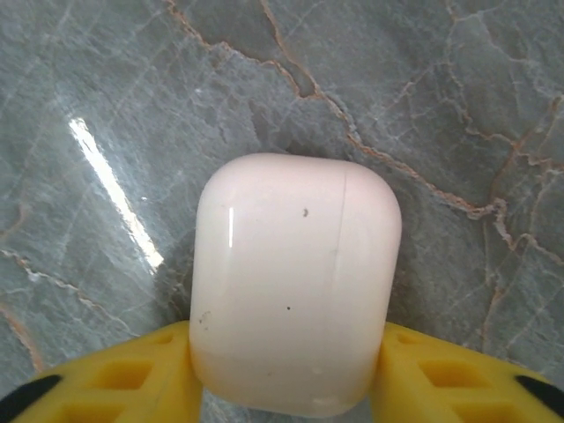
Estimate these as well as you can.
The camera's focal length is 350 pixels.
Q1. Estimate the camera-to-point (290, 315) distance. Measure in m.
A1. 0.071

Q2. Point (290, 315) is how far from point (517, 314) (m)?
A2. 0.065

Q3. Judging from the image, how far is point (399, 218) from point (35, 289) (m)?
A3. 0.096

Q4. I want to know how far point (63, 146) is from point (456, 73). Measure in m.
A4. 0.098

